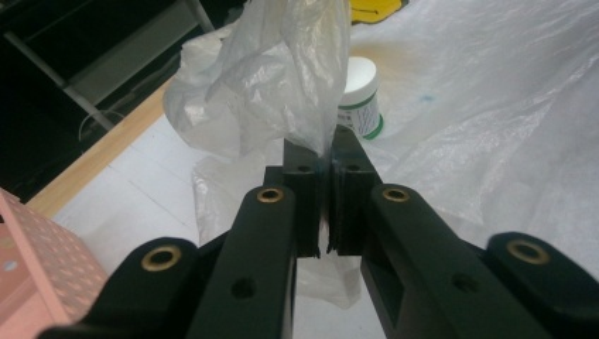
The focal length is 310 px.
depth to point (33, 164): 56.4 in.
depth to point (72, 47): 51.1 in.
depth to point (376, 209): 3.0 in.
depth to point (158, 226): 10.2 in.
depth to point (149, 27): 59.8 in.
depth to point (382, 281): 3.1 in.
